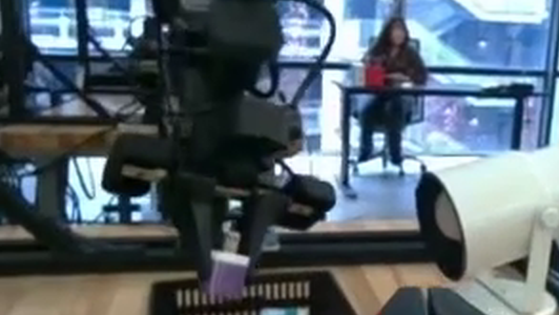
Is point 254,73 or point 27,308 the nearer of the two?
point 254,73

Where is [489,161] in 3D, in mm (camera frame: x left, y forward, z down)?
(-198, 566, 3)

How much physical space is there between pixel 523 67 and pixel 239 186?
4.398 meters

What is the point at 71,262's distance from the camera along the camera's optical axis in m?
0.705

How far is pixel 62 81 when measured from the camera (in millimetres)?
2045

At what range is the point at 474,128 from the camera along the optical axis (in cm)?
435.7

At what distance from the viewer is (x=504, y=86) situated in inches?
170.68

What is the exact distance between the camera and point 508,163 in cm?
56.3

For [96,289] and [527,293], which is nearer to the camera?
[527,293]

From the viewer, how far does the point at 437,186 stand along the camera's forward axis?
23.12 inches

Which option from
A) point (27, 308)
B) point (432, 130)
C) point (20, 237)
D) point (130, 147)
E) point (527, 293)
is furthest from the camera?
point (432, 130)

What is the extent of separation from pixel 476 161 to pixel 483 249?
87mm

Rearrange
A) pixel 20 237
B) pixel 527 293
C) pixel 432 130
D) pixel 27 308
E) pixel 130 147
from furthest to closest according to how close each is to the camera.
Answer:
pixel 432 130 > pixel 20 237 > pixel 27 308 > pixel 527 293 > pixel 130 147

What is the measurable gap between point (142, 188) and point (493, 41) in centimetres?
433.8

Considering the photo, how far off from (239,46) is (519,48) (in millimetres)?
4394

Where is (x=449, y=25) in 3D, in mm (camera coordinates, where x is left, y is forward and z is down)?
(-1217, 4403, -938)

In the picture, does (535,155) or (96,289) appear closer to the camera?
(535,155)

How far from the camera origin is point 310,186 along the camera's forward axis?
0.550 metres

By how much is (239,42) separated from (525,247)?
1.016ft

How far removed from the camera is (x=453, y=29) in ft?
14.447

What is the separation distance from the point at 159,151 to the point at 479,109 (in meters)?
4.148

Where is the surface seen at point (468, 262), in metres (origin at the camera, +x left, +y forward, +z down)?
(-0.170, 0.536, 0.094)

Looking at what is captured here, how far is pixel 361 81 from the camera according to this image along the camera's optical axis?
4.149 m
